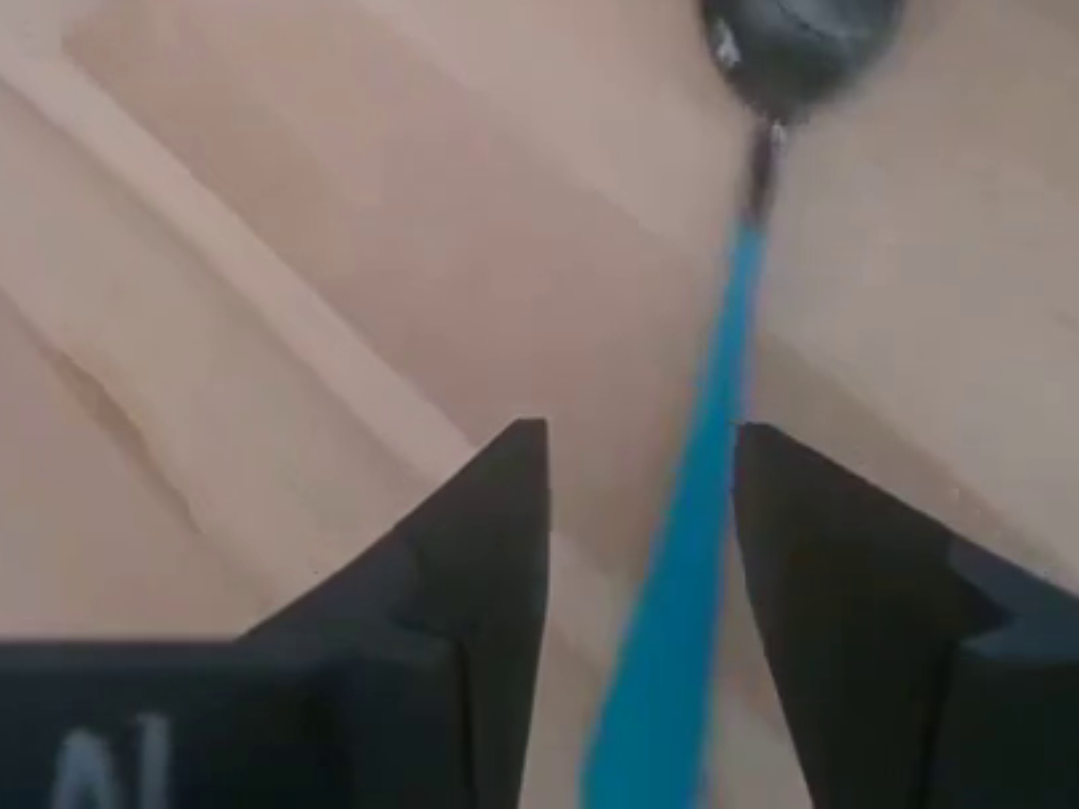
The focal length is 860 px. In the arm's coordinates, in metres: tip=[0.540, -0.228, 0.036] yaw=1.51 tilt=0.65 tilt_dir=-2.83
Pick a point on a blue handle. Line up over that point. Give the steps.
Blue handle: at (647, 743)
Spot straight below the gripper: (686, 491)
Error right in the image ~ -0.008 m
Error up in the image ~ -0.039 m
Image right, in the arm's axes = (cos(yaw), sin(yaw)) = (cos(1.51), sin(1.51)) = (0.061, 0.998)
Image up, in the arm's axes = (-sin(yaw), cos(yaw)) = (-0.998, 0.061)
Move = error right * image right + error up * image up = -0.008 * (0.061, 0.998) + (-0.039) * (-0.998, 0.061) = (0.038, -0.010) m
New position = tip + move = (0.540, -0.228) + (0.038, -0.010) = (0.578, -0.238) m
Distance to move = sqrt(0.038**2 + (-0.010)**2) = 0.039 m
Lined up before moving (within 0.02 m)? 0.039 >= 0.02, so no
